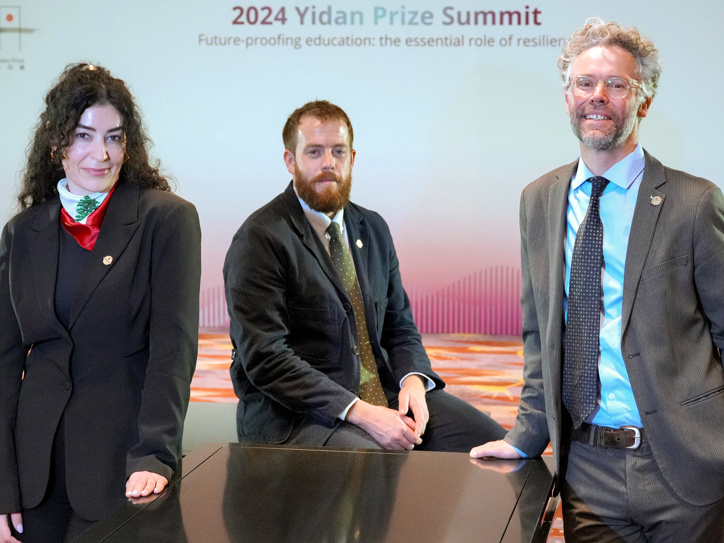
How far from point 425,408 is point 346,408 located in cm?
28

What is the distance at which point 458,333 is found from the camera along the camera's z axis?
7.33 m

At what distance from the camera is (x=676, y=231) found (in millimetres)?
1753

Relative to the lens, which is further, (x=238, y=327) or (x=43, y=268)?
(x=238, y=327)

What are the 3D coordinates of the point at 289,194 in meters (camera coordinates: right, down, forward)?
(-0.25, -0.26, 2.85)

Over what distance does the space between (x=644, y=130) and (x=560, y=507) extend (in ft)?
14.3

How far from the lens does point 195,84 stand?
7176mm

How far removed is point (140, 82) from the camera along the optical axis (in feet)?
23.7

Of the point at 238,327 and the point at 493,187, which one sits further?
the point at 493,187

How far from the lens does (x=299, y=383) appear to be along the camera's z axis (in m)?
2.54

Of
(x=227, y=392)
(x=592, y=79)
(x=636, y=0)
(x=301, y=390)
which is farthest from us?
(x=636, y=0)

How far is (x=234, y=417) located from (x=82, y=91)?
139cm

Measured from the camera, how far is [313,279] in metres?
2.66

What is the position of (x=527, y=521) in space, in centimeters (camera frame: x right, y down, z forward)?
(29, 44, 148)

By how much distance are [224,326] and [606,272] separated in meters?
6.03

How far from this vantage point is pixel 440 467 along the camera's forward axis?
1.79 meters

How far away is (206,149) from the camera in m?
7.30

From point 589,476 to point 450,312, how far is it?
5.49 m

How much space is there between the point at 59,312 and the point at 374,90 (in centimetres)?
539

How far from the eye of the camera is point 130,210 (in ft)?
6.54

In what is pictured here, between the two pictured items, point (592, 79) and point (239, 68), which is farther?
point (239, 68)

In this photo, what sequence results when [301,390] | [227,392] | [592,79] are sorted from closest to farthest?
1. [592,79]
2. [301,390]
3. [227,392]

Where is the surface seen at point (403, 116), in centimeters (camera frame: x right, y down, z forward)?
(35, -131, 707)
